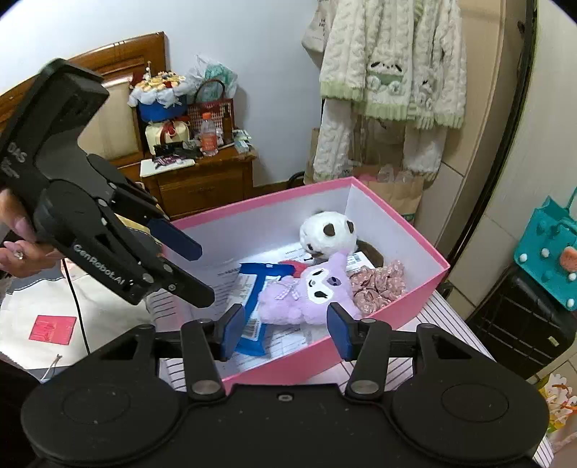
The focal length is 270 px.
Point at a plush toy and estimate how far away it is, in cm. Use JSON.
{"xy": [289, 301], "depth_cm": 26.6}
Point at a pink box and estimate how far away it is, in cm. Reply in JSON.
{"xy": [231, 233], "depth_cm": 34.6}
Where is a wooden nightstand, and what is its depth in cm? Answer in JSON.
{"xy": [221, 179], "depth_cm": 99.1}
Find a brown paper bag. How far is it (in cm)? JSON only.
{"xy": [403, 195], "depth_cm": 98.6}
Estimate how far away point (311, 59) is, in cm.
108.7
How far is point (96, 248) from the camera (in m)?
0.110
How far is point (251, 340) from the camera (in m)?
0.277
